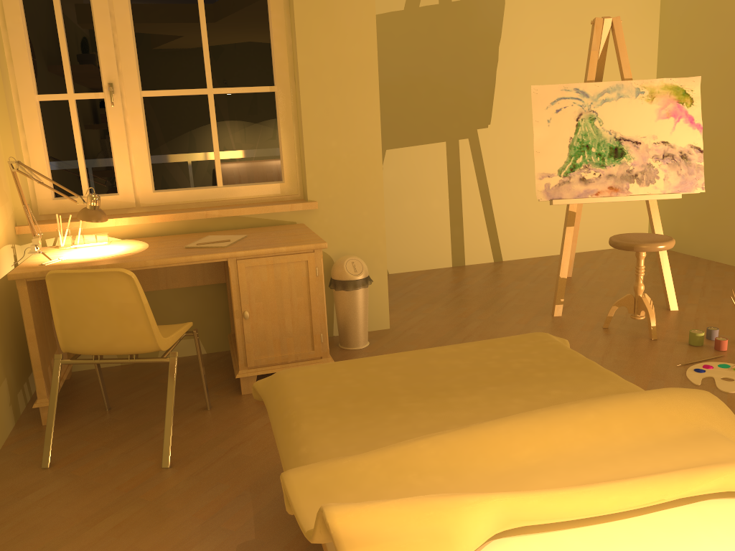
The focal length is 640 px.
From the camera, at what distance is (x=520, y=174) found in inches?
219

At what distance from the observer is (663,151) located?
3965 millimetres

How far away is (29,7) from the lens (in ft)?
10.7

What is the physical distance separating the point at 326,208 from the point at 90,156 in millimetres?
1330

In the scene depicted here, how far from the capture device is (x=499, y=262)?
5621 millimetres

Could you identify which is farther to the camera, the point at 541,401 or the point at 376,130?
the point at 376,130

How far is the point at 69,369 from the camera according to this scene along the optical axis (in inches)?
130

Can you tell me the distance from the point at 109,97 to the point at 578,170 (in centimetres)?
277

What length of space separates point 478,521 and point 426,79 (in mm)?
4396

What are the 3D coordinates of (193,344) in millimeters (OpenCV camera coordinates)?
(-1011, 398, 3698)

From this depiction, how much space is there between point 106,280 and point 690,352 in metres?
2.88

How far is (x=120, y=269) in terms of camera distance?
2395 mm

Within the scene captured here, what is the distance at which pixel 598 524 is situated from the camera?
4.60 feet

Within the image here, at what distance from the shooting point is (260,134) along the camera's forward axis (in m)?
3.69

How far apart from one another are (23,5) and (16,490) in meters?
2.39

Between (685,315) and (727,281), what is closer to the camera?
(685,315)

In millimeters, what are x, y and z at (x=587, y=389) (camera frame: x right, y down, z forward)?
(688, 356, 1990)

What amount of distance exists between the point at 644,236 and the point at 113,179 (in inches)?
120

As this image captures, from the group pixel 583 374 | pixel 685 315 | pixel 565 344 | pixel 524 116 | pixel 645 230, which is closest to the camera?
pixel 583 374

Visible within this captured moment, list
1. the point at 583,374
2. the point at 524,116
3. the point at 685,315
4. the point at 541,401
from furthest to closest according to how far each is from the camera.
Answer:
the point at 524,116, the point at 685,315, the point at 583,374, the point at 541,401

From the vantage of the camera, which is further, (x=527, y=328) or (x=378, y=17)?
(x=378, y=17)

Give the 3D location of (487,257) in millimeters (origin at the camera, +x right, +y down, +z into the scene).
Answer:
(1058, -162, 5637)

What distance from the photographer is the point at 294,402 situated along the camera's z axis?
2.01 meters
